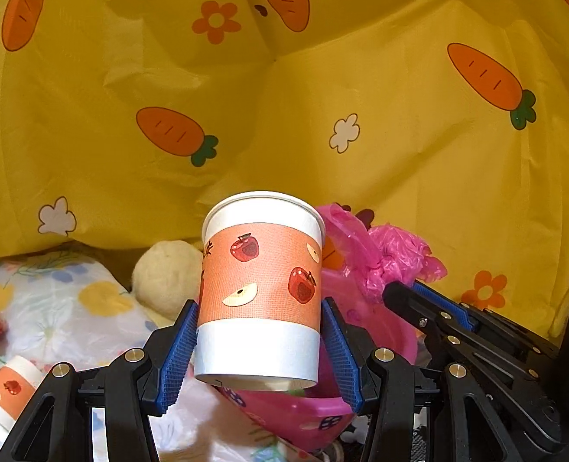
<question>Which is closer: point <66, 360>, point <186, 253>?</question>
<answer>point <66, 360></answer>
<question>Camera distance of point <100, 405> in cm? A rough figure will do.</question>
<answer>5</answer>
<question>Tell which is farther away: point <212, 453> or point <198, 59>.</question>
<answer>point <198, 59></answer>
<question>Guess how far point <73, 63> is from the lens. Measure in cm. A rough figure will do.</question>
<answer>23</answer>
